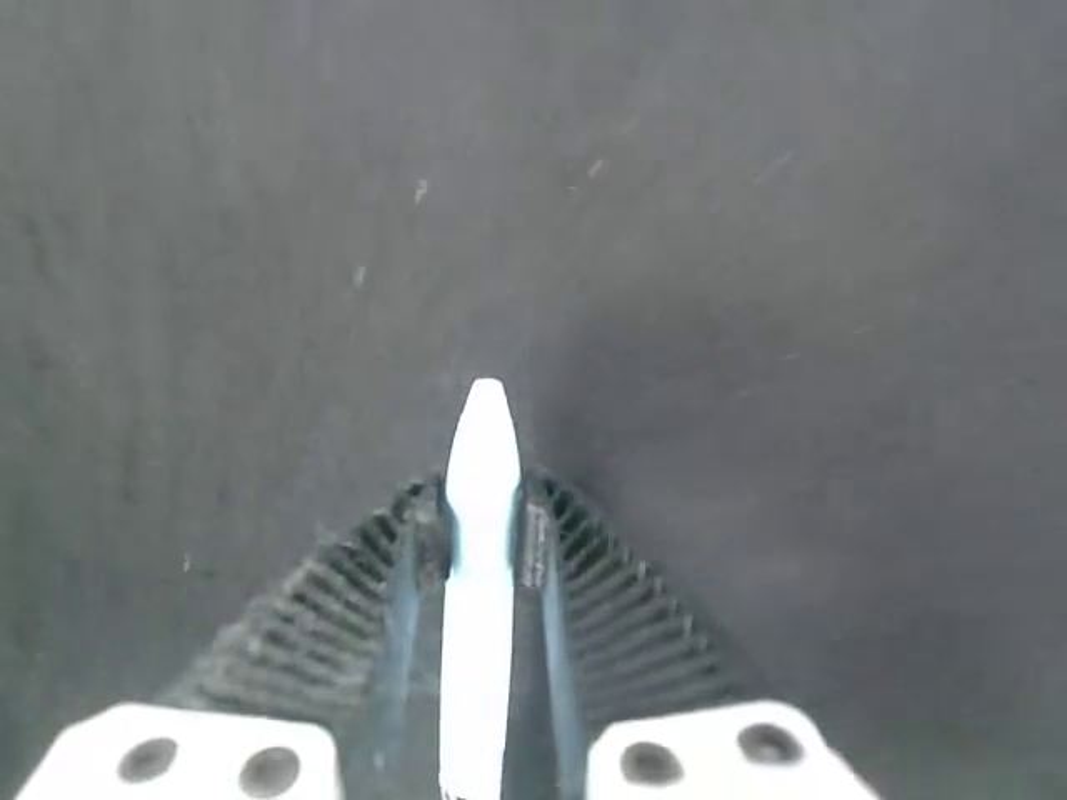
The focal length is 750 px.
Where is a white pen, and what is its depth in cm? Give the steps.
Location: (480, 435)
Opposite edges: (446, 588), (514, 590)
Apparent size = sqrt((514 - 446)^2 + (590 - 588)^2) = 68 px
Physical size ≈ 1.2 cm
Depth = focal length * physical size / apparent size = 750 * 1.2 / 68 = 13.2 cm
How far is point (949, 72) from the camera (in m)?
0.124
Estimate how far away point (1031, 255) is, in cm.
13.3
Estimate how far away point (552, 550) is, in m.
0.110
